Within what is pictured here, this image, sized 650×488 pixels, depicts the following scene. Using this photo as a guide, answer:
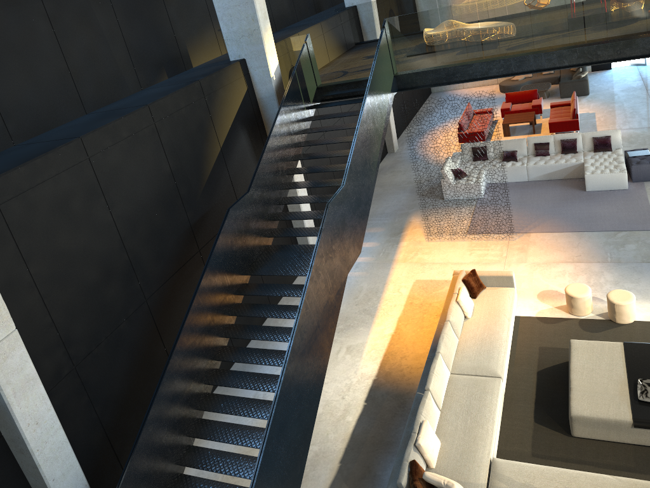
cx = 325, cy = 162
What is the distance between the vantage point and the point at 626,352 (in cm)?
756

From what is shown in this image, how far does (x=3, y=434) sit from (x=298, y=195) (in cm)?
693

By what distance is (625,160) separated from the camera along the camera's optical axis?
525 inches

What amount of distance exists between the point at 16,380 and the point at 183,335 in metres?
2.14

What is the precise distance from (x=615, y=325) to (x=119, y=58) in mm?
9311

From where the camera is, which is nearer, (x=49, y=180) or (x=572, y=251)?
(x=49, y=180)

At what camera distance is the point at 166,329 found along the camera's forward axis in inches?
336

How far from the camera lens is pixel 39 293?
6657 millimetres

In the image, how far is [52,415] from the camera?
6273mm

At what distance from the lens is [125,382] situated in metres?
7.72

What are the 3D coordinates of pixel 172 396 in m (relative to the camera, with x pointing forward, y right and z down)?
(7.30, -1.99, 3.07)

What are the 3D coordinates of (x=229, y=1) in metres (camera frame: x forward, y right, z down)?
(10.73, -1.84, -3.10)

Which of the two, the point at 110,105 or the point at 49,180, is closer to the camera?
the point at 49,180

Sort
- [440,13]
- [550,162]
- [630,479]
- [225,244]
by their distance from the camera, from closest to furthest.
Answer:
1. [630,479]
2. [225,244]
3. [550,162]
4. [440,13]

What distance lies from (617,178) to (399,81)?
5.53 metres

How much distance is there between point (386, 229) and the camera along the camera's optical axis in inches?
529

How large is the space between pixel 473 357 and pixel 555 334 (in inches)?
61.5

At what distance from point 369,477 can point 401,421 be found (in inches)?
38.1

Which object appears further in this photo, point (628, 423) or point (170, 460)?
point (170, 460)

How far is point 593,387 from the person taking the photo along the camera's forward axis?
718 cm

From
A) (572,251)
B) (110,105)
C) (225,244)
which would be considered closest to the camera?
(225,244)

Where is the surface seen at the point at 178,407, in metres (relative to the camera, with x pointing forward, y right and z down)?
(7.37, -1.94, 3.24)

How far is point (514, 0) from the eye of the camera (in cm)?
2589
